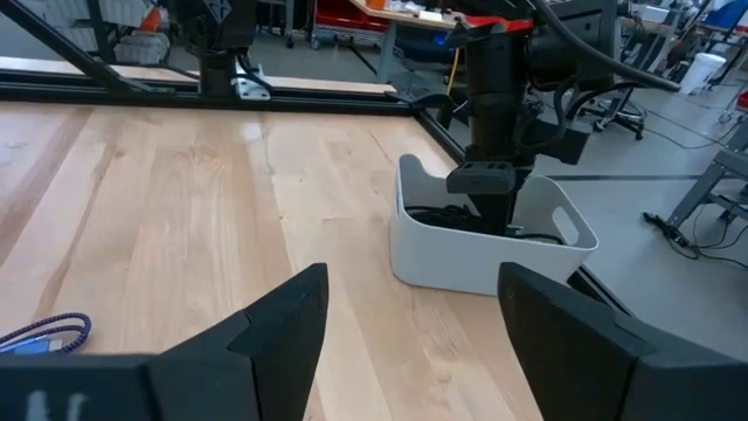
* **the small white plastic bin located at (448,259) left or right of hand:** right
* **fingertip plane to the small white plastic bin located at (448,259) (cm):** 21
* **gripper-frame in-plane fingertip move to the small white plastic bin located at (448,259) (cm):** right: 6 / down: 11
